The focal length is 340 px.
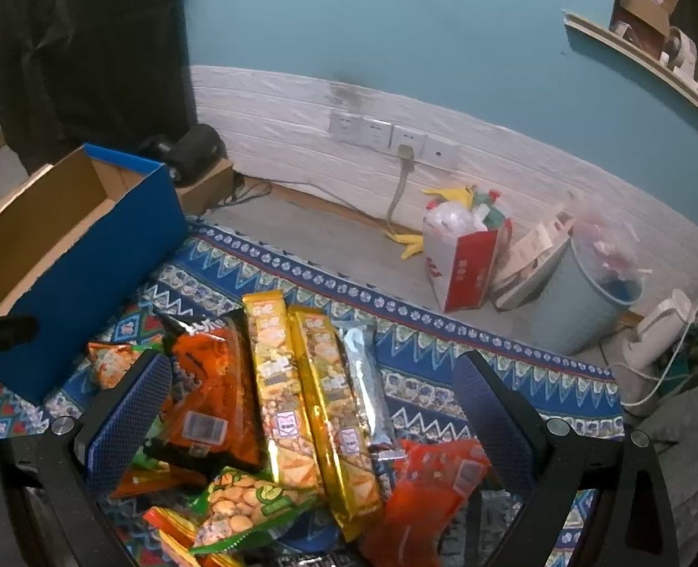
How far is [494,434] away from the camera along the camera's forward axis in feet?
0.272

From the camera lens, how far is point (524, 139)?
66.7cm

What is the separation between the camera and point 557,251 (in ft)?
2.286

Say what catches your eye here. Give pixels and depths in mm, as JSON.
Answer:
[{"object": "empty blue cardboard box", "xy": [69, 255], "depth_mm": 240}, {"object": "silver pack", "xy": [369, 388], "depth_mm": 307}, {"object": "green peanut bag", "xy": [245, 504], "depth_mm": 170}, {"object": "orange-and-black bag", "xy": [212, 393], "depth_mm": 240}, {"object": "red bag", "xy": [422, 498], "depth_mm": 224}]

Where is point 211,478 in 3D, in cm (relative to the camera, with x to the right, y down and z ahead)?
(-11.0, 16.7, 23.5)

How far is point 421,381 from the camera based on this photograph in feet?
1.115

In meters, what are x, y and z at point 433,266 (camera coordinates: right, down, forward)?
(0.197, -0.038, 0.773)

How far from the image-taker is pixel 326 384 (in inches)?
11.55

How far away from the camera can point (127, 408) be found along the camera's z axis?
7.2 centimetres

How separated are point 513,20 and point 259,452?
836 millimetres

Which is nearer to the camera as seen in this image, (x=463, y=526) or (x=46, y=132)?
(x=463, y=526)

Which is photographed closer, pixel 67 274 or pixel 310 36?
pixel 67 274

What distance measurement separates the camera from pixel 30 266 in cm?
34.7

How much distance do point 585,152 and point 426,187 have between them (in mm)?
441

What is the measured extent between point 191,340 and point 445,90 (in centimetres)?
72.8

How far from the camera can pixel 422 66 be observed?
0.647 meters

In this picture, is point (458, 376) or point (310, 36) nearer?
point (458, 376)

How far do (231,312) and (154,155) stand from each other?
31.83 inches
